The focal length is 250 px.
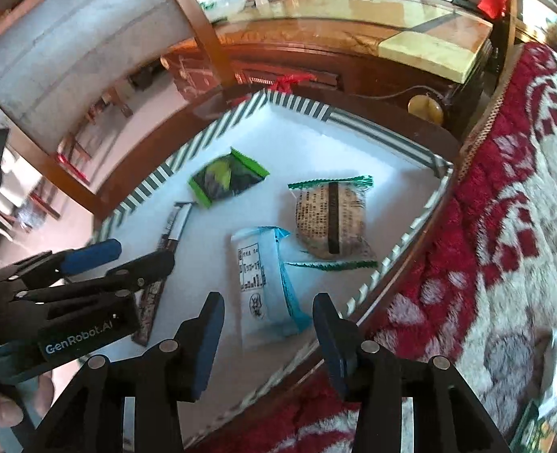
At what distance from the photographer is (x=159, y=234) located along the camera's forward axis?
227 mm

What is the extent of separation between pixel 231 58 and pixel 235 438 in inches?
36.86

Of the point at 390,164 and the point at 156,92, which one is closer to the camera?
the point at 390,164

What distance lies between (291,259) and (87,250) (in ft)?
0.533

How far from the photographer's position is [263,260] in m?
0.162

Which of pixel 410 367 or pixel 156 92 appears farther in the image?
pixel 156 92

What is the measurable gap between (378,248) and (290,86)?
266mm

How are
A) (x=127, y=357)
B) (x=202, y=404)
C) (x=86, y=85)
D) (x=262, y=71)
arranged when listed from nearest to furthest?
(x=202, y=404) → (x=127, y=357) → (x=86, y=85) → (x=262, y=71)

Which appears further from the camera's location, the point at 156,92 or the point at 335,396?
the point at 156,92

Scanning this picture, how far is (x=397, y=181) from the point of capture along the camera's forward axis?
0.190 meters

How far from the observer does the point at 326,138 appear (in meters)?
0.240

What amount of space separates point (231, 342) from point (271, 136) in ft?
0.685

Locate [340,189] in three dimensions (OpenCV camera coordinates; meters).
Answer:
(0.044, -0.027, 0.174)

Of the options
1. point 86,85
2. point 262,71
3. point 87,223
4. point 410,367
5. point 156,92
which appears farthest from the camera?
point 156,92

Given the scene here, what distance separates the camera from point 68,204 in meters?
1.240

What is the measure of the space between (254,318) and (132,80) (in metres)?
2.495

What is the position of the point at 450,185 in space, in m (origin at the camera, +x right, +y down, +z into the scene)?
(0.160, -0.040, 0.190)

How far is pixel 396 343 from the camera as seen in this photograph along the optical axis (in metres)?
0.147

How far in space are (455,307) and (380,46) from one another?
42.6 centimetres

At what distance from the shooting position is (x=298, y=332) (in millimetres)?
149

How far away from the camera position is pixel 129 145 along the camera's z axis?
4.278 feet

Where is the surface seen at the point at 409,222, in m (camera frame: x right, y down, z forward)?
(0.097, -0.004, 0.167)

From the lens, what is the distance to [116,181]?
329 millimetres
